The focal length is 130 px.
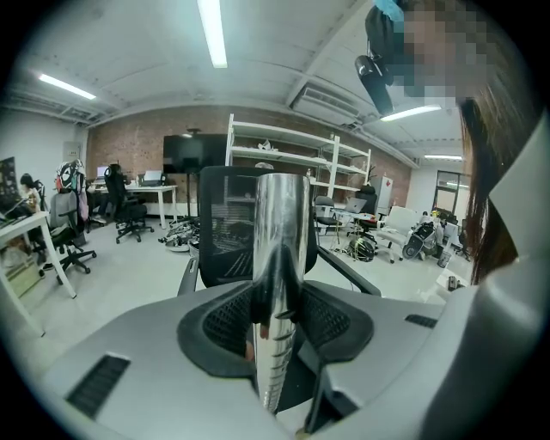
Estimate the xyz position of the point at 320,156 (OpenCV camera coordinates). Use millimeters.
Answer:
(1151, -1526, 2971)

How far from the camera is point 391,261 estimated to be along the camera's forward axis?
1.663 m

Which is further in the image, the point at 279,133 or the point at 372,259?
the point at 279,133

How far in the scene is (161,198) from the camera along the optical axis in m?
1.910

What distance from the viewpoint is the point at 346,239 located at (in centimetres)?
251.6

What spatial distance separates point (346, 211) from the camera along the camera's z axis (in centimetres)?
158.6

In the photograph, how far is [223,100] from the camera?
2.176 m

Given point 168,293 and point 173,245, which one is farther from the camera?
point 173,245

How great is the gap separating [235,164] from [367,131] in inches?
155.84

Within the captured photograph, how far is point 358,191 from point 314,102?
2.154 meters

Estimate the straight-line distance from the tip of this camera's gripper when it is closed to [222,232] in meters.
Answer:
0.398

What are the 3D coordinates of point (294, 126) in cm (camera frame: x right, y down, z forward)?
(49.2, -218.1, 272.3)

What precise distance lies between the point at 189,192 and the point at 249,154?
1.458m

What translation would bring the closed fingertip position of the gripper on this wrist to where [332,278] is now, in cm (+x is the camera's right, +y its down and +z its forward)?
(66.7, 64.9, 124.8)

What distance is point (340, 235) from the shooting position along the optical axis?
2.742m

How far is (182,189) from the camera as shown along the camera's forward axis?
2.520m

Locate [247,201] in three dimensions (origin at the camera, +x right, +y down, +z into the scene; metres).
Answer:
(-0.105, -0.066, 0.509)

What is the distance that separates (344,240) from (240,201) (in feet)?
8.459

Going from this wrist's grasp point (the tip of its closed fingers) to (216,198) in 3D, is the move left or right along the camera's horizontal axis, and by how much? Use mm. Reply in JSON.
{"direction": "left", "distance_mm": 222}

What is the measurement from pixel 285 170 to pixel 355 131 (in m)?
2.379

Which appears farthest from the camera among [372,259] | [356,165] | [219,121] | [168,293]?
[356,165]

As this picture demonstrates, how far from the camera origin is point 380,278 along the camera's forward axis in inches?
51.52

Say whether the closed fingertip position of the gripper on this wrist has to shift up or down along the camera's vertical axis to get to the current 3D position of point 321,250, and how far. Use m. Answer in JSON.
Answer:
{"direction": "down", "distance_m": 0.095}

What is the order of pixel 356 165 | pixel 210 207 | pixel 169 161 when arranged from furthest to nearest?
pixel 356 165 → pixel 169 161 → pixel 210 207

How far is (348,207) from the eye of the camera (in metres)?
1.553

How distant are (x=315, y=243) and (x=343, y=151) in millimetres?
3179

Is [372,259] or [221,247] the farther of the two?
[372,259]
